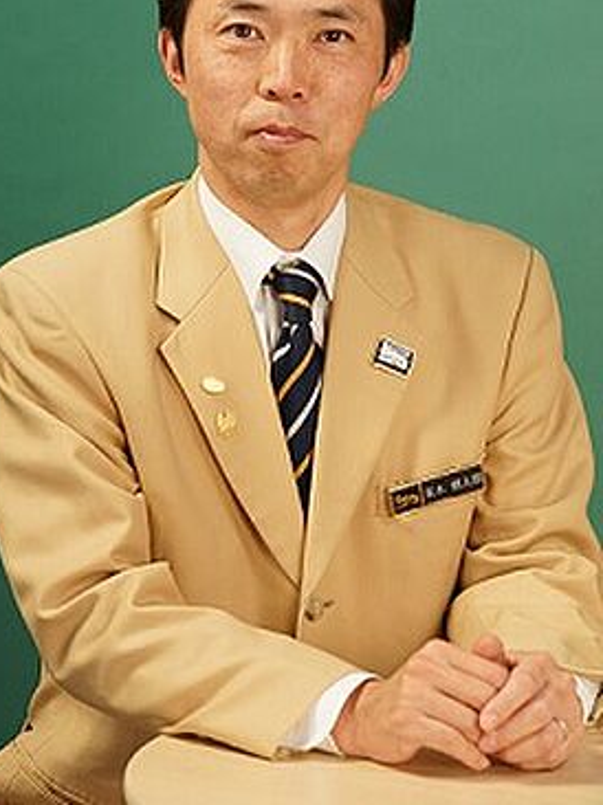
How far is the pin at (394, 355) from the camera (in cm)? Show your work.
Opposite edges: (374, 350), (413, 364)
True size ≈ 2.9 cm
Size in pixels = √((413 - 374)² + (364 - 350)²) = 41 px
Focal length ≈ 3520 px
Distance = focal length · true size / size in pixels = 3520 · 2.9 / 41 = 249.0 cm
